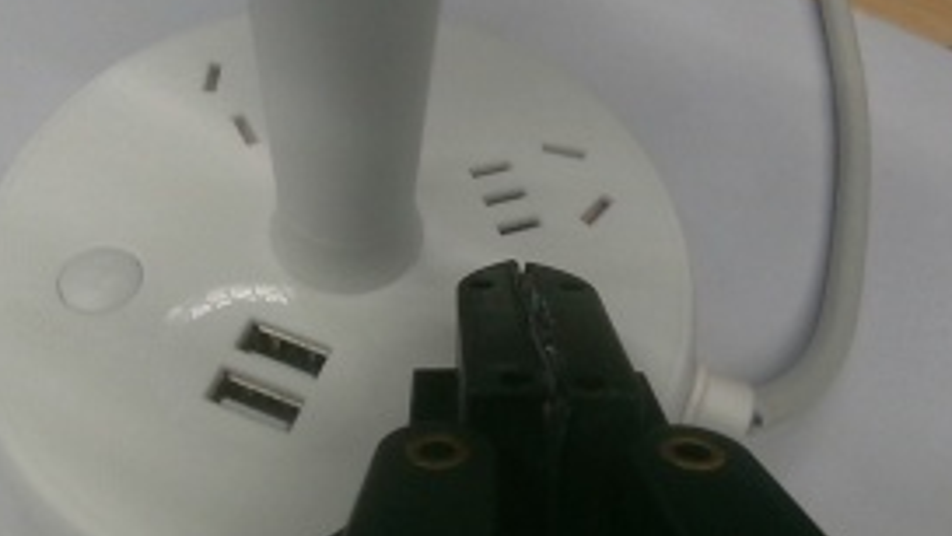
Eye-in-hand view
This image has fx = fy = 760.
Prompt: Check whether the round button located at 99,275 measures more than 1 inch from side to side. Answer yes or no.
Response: No.

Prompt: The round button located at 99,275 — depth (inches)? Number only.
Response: 4.6

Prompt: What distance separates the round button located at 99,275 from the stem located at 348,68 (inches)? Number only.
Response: 2.2

